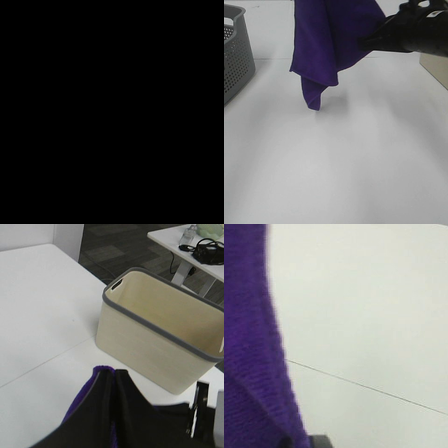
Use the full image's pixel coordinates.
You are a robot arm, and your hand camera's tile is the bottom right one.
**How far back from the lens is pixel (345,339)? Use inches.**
around 20.7 inches

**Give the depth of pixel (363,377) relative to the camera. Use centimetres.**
around 48.1 centimetres

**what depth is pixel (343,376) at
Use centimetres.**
around 47.6 centimetres

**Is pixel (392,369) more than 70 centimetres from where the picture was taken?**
no

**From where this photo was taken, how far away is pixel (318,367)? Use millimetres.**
around 479 millimetres

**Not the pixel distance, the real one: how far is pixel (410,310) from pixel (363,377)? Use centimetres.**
around 15.3 centimetres

